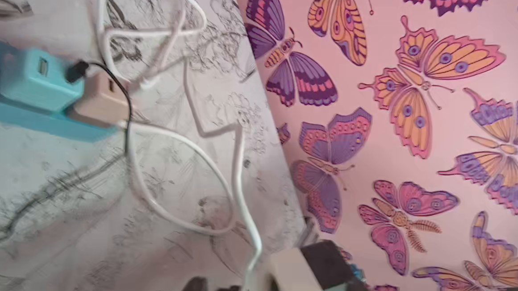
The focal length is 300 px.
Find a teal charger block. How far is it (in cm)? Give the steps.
Pixel: (31, 83)
Opposite edges: (33, 107), (50, 54)
Apparent size = √((50 − 33)² + (107 − 54)²) = 56 px
Real size ≈ 4.0 cm
Depth = focal length × real size ÷ apparent size = 300 × 4.0 ÷ 56 = 21.4 cm
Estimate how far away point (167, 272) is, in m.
0.35
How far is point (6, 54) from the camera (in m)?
0.23
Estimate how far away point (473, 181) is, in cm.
61.7
